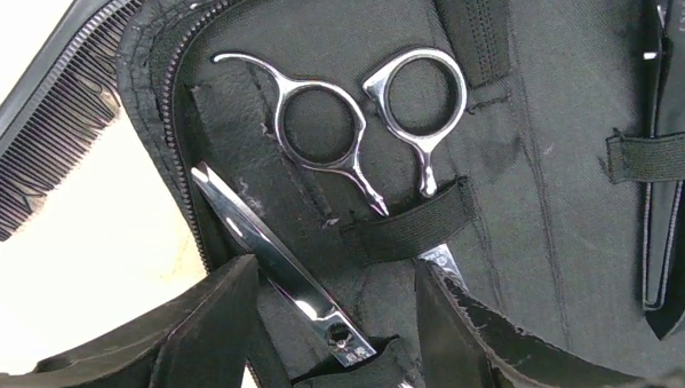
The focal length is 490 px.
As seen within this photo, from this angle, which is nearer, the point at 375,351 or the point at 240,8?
the point at 240,8

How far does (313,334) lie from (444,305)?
75mm

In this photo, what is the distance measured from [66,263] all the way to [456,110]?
12.7 cm

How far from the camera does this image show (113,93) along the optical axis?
136mm

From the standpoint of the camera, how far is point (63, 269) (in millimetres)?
155

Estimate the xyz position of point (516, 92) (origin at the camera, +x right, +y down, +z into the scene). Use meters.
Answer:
(0.051, -0.030, 0.142)

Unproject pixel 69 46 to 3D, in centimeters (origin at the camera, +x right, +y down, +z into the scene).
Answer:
(-7.2, -3.9, 13.0)

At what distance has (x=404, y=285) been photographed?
0.534 ft

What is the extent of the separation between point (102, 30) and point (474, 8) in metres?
0.10

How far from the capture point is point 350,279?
160mm

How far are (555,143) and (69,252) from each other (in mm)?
152

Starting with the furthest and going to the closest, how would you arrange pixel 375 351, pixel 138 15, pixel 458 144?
pixel 375 351, pixel 458 144, pixel 138 15

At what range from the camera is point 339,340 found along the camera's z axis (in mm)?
165

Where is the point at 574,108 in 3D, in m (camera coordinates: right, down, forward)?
(0.069, -0.026, 0.143)

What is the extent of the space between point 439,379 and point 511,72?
8.9 centimetres

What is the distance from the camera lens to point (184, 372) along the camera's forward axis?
0.08 metres

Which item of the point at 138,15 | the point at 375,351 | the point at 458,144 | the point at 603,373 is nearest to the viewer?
the point at 603,373

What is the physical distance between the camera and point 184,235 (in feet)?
0.51

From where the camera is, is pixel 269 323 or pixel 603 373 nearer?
pixel 603 373

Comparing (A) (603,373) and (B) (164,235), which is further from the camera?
(B) (164,235)

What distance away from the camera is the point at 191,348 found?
0.09 m

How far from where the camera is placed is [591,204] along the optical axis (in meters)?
0.15

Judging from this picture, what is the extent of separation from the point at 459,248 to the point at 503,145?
3.5cm
